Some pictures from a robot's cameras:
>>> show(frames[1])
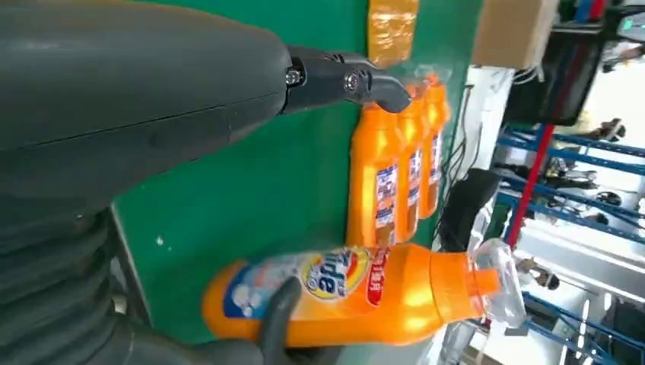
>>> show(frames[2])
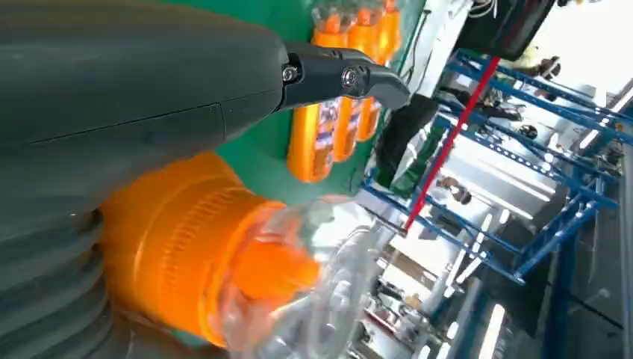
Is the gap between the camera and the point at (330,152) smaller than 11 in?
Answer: no
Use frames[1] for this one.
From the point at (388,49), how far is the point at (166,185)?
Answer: 14.4 in
